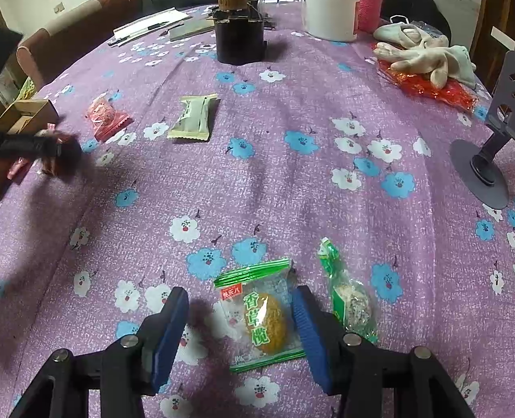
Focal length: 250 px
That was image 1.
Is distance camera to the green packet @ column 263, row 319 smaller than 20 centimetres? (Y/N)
Y
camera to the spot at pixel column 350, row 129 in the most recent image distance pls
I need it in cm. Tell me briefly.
Around 18.8 centimetres.
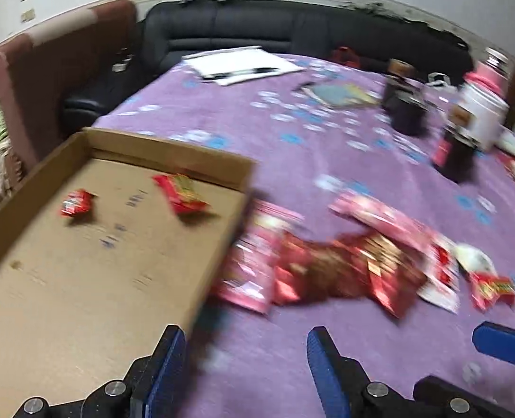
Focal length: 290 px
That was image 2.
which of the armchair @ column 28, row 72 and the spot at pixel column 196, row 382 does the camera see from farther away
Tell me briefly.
Looks like the armchair @ column 28, row 72.
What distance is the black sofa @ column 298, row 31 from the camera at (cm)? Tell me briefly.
Roughly 121.0 centimetres.
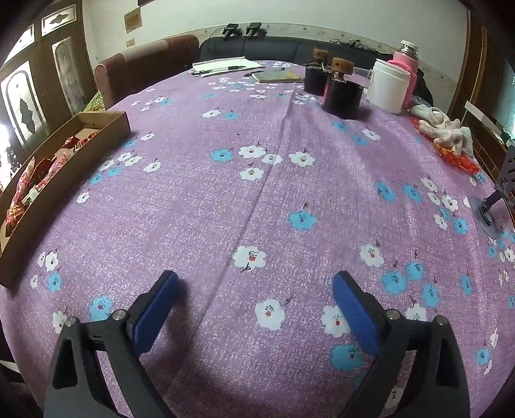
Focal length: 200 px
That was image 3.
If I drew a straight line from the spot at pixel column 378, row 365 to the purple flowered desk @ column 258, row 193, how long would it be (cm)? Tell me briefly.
14.0 centimetres or so.
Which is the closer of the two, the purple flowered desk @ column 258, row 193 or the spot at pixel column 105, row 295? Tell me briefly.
Going with the spot at pixel column 105, row 295.
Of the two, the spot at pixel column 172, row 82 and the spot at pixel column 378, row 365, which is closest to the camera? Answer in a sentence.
It looks like the spot at pixel column 378, row 365 is nearer.
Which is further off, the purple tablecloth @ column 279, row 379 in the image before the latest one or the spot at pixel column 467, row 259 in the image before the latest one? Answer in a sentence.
The spot at pixel column 467, row 259 in the image before the latest one lies farther out.
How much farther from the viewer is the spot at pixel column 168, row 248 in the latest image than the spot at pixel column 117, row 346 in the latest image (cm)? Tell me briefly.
8.2 centimetres farther.
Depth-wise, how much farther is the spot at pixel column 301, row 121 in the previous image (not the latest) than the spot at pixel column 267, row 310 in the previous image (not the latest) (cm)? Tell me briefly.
19.4 centimetres.
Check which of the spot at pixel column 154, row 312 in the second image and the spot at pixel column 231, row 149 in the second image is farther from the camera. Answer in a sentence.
The spot at pixel column 231, row 149 in the second image is further away.
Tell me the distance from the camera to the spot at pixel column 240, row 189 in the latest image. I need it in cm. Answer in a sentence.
It's roughly 16.1 centimetres from the lens.
